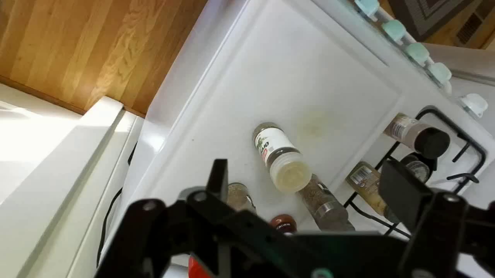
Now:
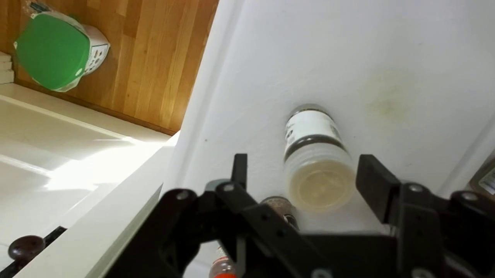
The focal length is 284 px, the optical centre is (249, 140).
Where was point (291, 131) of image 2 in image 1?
[266, 142]
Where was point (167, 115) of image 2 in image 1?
[70, 88]
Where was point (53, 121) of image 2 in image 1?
out of view
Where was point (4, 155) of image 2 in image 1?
out of view
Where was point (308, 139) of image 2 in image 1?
[284, 149]
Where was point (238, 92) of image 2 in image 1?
[224, 108]
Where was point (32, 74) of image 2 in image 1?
out of view
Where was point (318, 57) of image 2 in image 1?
[280, 93]
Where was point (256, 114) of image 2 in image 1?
[233, 125]
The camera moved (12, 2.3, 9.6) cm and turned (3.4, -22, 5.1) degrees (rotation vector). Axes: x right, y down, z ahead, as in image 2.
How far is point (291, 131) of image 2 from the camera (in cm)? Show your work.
In image 1: (266, 142)
Lens distortion: small
With the camera's turn undone = (266, 142) rotated by (-3.4, 22, -5.1) degrees = (385, 153)
Parallax in x = 385 - 291 = 94 px
Pixels from centre = 385 - 249 = 136 px
Depth = (focal length × move right - pixels from centre × move ahead) / parallax = (284 × 12 - 136 × 9.6) / 94 = (3408 - 1305.6) / 94 = 2102.4 / 94 = 22.4 cm
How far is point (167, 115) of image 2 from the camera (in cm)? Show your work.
In image 1: (70, 88)
Lens distortion: small
With the camera's turn undone = (70, 88) rotated by (-3.4, 22, -5.1) degrees = (196, 121)
Parallax in x = 196 - 167 = 29 px
Pixels from centre = 196 - 249 = -53 px
Depth = (focal length × move right - pixels from centre × move ahead) / parallax = (284 × 12 - (-53) × 9.6) / 29 = (3408 - (-508.8)) / 29 = 3916.8 / 29 = 135.1 cm
